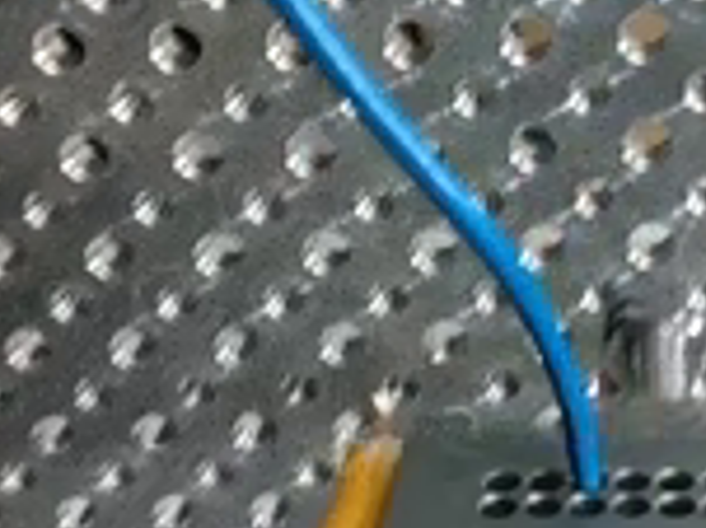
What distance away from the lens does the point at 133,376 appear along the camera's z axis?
28.8 cm

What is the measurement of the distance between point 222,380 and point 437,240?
0.05 metres

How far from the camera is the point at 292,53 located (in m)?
0.25

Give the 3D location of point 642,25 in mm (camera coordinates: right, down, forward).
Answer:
(49, -41, 235)

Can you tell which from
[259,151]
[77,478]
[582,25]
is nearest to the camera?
[582,25]

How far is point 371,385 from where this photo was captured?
28.0 centimetres

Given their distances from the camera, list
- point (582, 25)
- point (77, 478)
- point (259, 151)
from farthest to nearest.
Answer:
1. point (77, 478)
2. point (259, 151)
3. point (582, 25)

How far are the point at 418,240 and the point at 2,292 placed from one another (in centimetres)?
8.0

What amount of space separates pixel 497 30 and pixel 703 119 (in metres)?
0.04

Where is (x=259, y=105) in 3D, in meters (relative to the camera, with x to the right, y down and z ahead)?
(-0.016, -0.028, 0.258)

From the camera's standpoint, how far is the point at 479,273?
0.26 metres

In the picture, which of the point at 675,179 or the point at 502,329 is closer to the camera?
the point at 675,179

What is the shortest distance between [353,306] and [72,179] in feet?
0.18

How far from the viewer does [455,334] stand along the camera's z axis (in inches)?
10.67

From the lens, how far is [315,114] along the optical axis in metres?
0.25

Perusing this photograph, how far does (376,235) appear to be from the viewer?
26.3cm

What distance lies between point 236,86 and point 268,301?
0.04 metres

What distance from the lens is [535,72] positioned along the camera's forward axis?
24.3 centimetres

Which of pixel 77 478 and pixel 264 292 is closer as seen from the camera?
pixel 264 292

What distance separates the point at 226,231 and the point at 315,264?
0.02 m

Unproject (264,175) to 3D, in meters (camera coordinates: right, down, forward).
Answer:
(-0.016, -0.016, 0.262)

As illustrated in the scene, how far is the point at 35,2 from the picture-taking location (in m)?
0.25
